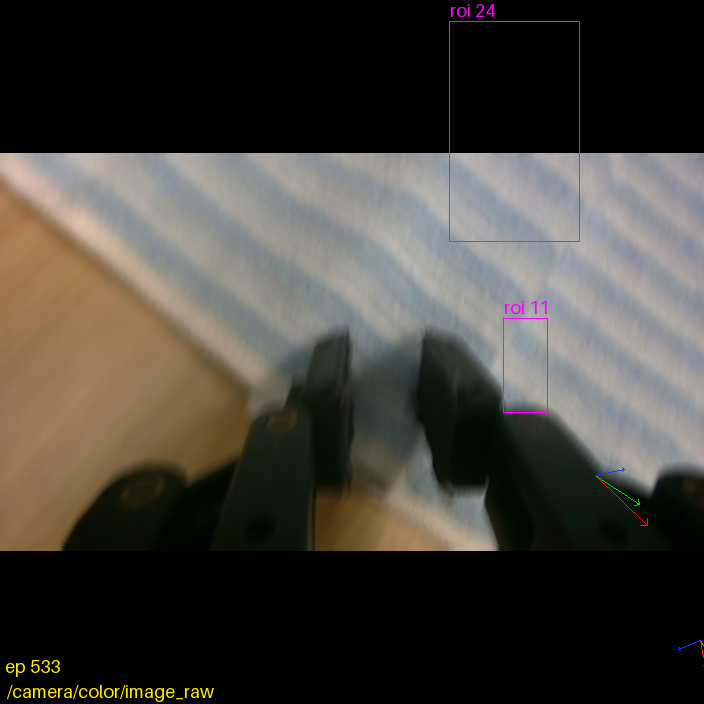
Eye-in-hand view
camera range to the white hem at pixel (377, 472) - 10.0 cm
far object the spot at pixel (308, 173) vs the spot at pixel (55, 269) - the spot at pixel (308, 173)
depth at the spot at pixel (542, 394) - 11.9 cm
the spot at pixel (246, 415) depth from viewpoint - 10.4 cm
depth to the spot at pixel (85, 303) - 10.7 cm
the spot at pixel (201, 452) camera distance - 10.7 cm
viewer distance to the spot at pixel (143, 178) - 11.5 cm
